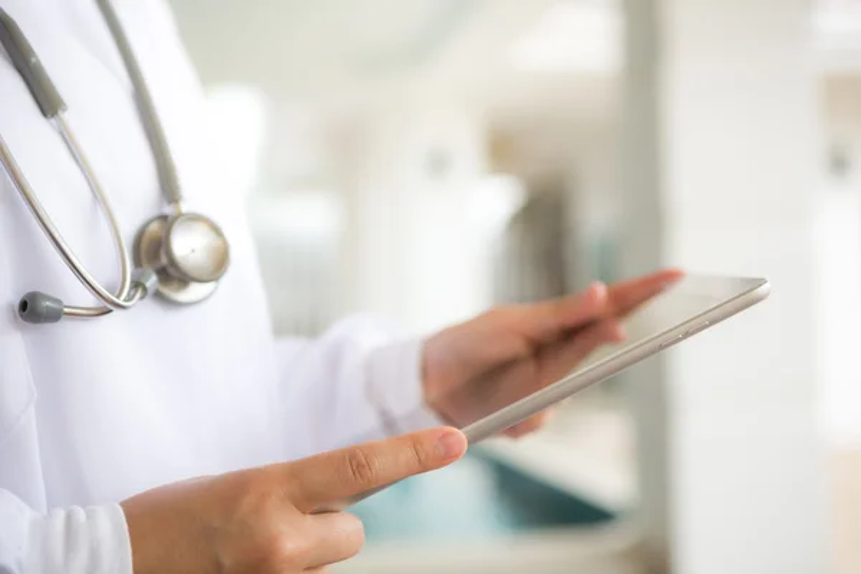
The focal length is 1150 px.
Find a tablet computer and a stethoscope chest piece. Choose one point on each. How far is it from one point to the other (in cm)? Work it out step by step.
Tablet computer: pixel (636, 347), depth ≈ 50.1 cm
Stethoscope chest piece: pixel (182, 256), depth ≈ 53.5 cm
Offset across the image ≈ 20.8 cm
Depth offset = 53.5 − 50.1 = 3.4 cm
Total distance = √(offset across the image² + depth offset²) = √(20.8² + 3.4²) = 21.1 cm
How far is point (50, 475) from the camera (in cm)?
52.1
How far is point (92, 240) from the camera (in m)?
0.533
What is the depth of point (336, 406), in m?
0.686
